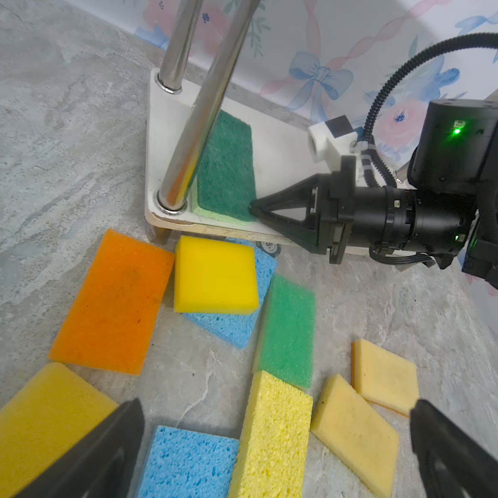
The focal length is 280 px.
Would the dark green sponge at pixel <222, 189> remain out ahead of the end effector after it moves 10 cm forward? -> Yes.
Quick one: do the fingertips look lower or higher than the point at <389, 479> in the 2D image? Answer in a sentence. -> The fingertips are higher in the 2D image.
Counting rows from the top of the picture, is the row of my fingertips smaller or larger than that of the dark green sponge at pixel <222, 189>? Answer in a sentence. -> The row number is larger for the fingertips.
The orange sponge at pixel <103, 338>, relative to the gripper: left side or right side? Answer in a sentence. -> Aligning the TCP with the orange sponge at pixel <103, 338> requires a shift to the left.
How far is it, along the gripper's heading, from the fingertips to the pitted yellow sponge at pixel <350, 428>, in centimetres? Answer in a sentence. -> The approach-axis offset between the TCP and the pitted yellow sponge at pixel <350, 428> is 14.3 cm.
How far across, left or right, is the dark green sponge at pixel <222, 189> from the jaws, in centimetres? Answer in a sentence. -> With respect to the gripper tips, the lateral displacement of the dark green sponge at pixel <222, 189> is 5.0 cm left.
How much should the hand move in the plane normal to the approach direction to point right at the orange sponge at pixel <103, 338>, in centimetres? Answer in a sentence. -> Aligning the claw with the orange sponge at pixel <103, 338> in the gripper's own frame takes 14.1 cm left and 7.4 cm down.
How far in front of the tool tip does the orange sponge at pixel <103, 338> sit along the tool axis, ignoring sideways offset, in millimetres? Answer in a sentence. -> Depth-wise, along the approach, the orange sponge at pixel <103, 338> lies in front of the fingers by 120 mm.
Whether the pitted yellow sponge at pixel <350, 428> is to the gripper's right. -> Yes.
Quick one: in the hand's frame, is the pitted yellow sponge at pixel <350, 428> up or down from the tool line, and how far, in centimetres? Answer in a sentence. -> The up/down offset of the pitted yellow sponge at pixel <350, 428> from the tool axis, in the gripper's own frame, is 22.4 cm down.
